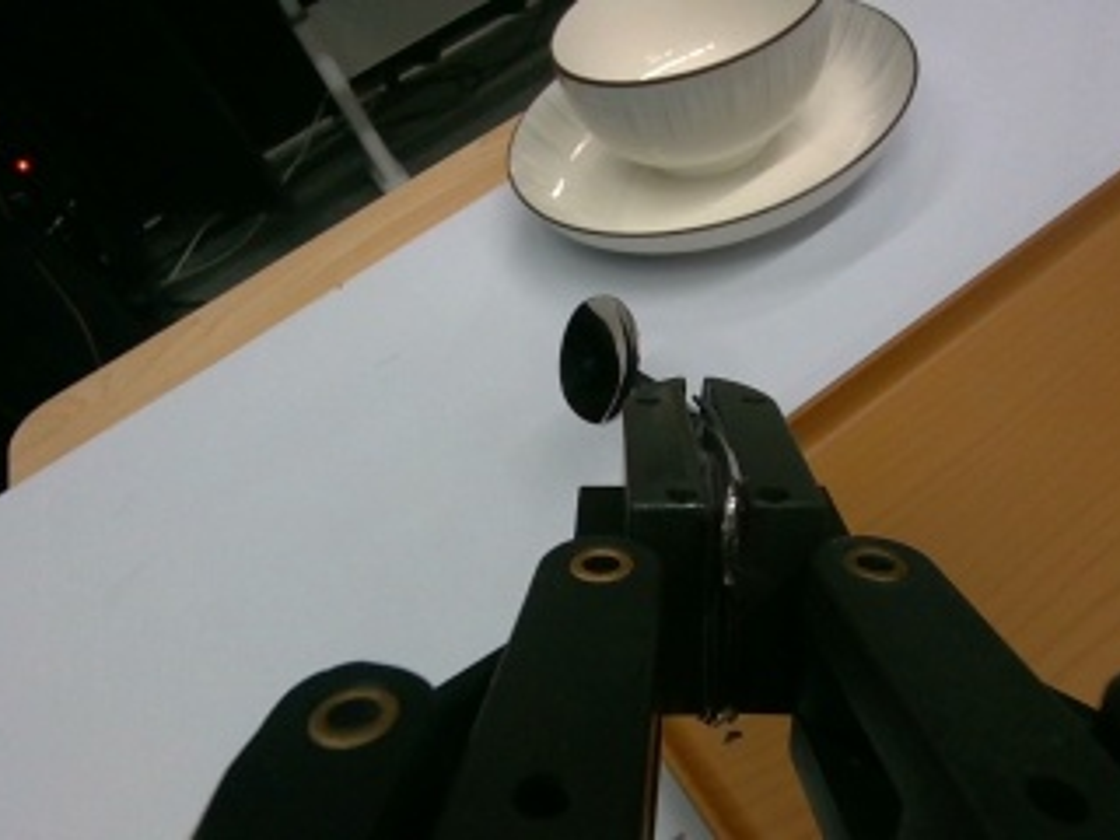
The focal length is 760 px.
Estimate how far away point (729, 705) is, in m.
0.084
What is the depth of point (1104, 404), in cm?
22.5
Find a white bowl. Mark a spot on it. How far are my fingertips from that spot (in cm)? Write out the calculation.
Where the fingertips would meet: pixel (688, 471), depth ≈ 11.4 cm
White bowl: pixel (687, 75), depth ≈ 26.9 cm
Forward = object depth − fingertip depth = 26.9 − 11.4 = 15.5 cm
Right of the fingertips ≈ 1.3 cm
Down from the fingertips ≈ -13.0 cm
Total distance = √(forward² + right² + down²) = √(15.5² + 1.3² + (-13.0)²) = 20.3 cm
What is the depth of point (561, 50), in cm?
31.7
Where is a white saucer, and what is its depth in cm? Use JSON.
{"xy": [621, 204], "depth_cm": 34.5}
